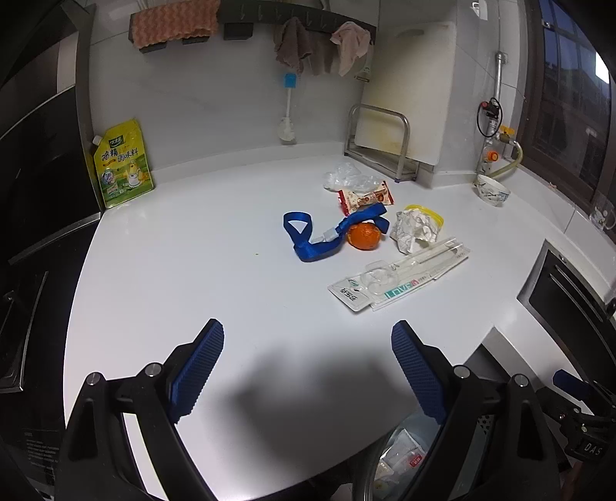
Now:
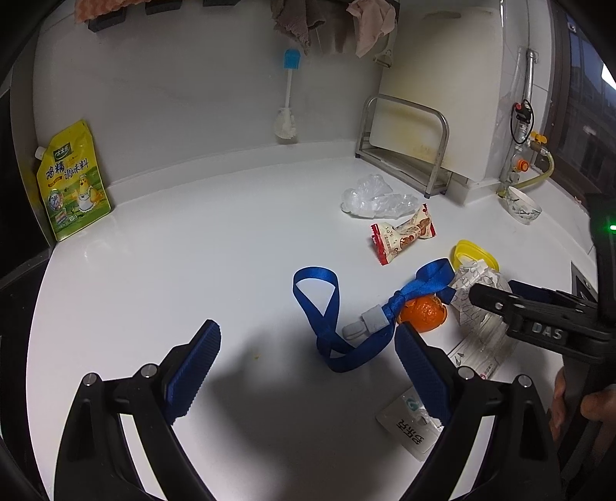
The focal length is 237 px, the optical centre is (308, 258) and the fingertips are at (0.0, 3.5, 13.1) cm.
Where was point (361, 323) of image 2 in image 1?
[322, 237]
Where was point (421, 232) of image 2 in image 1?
[378, 198]
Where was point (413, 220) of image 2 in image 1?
[372, 190]
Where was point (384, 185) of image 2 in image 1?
[354, 169]
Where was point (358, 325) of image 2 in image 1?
[320, 238]
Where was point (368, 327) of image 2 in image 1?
[326, 238]
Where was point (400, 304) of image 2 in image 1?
[346, 226]
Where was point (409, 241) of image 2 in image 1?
[365, 201]
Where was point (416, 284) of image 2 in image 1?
[357, 214]
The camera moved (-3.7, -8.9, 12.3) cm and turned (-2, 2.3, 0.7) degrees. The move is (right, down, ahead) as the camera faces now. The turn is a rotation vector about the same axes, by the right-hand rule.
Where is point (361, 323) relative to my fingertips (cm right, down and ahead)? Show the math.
Match in image 1: (322, 237)
Lens distortion: small
Without the rotation = (322, 237) rotated by (2, -2.3, -0.7) degrees = (312, 229)
Parallax in y = 229 - 323 = -94 px
Pixels from centre = 229 - 258 = -29 px
Depth = (focal length * move down - pixels from centre * move ahead) / parallax = (237 * (-8.9) - (-29) * 12.3) / (-94) = (-2109.3 - (-356.7)) / (-94) = -1752.6 / (-94) = 18.6 cm
Right of the camera ≈ 4.4 cm
Down from the camera ≈ 5.3 cm
Offset = (right, down, depth) - fingertips = (4.4, 5.3, 18.6) - (0.0, 3.5, 13.1) = (4.4, 1.8, 5.5) cm
If I closed now, would that point be between the fingertips? no
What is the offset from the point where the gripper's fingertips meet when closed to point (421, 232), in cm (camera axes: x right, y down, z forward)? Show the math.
Match in image 1: (378, 198)
Lens distortion: too large to triangulate
Estimated depth ≈ 28.3 cm
Right of the camera ≈ 14.8 cm
Down from the camera ≈ -3.4 cm
Offset = (right, down, depth) - fingertips = (14.8, -3.4, 28.3) - (0.0, 3.5, 13.1) = (14.8, -6.9, 15.2) cm
If I closed now, would that point be between the fingertips? no
